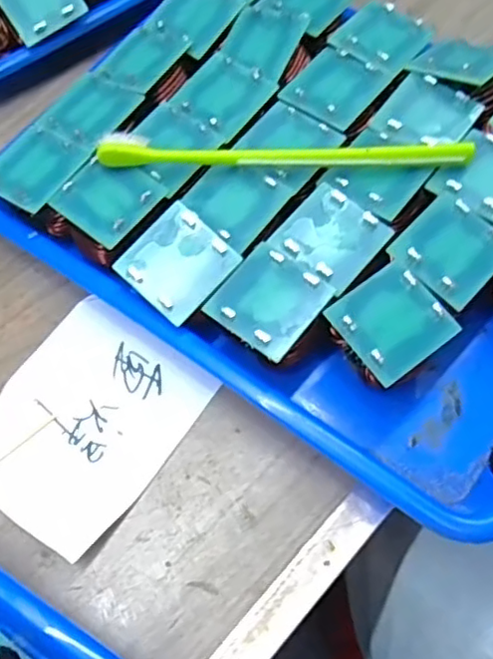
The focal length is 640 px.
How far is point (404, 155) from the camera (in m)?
0.319
